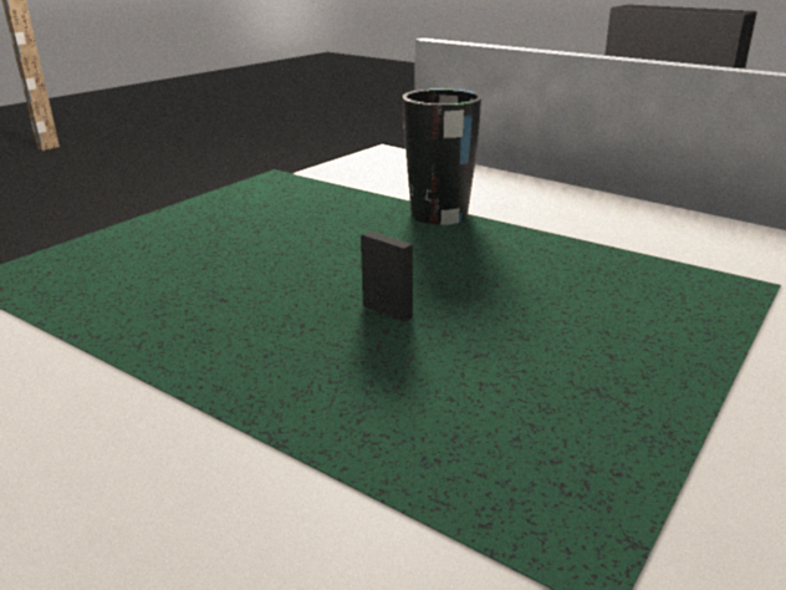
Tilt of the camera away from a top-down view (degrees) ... 63°
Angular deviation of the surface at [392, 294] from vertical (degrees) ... 0°
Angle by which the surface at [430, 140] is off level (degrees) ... 87°
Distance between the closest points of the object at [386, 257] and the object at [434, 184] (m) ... 0.188 metres
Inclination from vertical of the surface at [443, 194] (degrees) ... 5°
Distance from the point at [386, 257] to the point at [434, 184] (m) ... 0.212 metres
